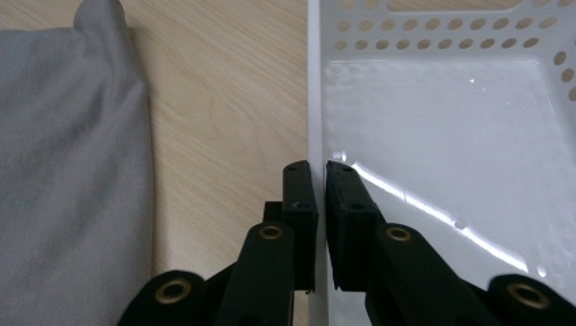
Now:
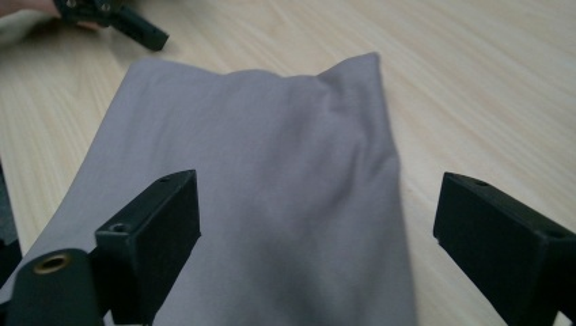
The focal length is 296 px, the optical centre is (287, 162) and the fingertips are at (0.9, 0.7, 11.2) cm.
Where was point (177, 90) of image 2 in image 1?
out of view
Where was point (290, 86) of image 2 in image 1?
[36, 39]
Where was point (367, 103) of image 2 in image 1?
[104, 40]
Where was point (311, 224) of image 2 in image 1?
[45, 156]
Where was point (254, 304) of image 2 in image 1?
out of view
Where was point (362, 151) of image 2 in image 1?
[108, 86]
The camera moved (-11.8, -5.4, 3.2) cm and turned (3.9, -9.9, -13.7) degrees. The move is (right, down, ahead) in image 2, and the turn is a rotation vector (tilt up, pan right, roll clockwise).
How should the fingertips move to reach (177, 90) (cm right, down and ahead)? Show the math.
In image 1: out of view, so can't triangulate
Depth by eye ≈ 21.1 cm
Right of the camera = (x - centre x) * depth / focal length = (177 - 287) * 21.1 / 296 = -7.8 cm
Down from the camera = (y - centre y) * depth / focal length = (90 - 162) * 21.1 / 296 = -5.1 cm
Offset = (right, down, depth) - fingertips = (-7.8, -5.1, 21.1) - (0.9, 0.7, 11.2) = (-8.7, -5.8, 9.9) cm
Between the fingers? no
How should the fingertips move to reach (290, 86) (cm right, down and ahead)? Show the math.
In image 1: (36, 39)
Lens distortion: small
With the camera's turn undone = (36, 39) rotated by (-3.9, 9.9, 13.7) degrees = (146, 31)
Parallax in x = 146 - 290 = -144 px
Pixels from centre = 146 - 287 = -141 px
Depth = (focal length * move right - pixels from centre * move ahead) / parallax = (296 * (-11.8) - (-141) * 3.2) / (-144) = (-3492.8 - (-451.2)) / (-144) = -3041.6 / (-144) = 21.1 cm
Right of the camera = (x - centre x) * depth / focal length = (290 - 287) * 21.1 / 296 = 0.2 cm
Down from the camera = (y - centre y) * depth / focal length = (86 - 162) * 21.1 / 296 = -5.4 cm
Offset = (right, down, depth) - fingertips = (0.2, -5.4, 21.1) - (0.9, 0.7, 11.2) = (-0.7, -6.1, 9.9) cm
Between the fingers? no
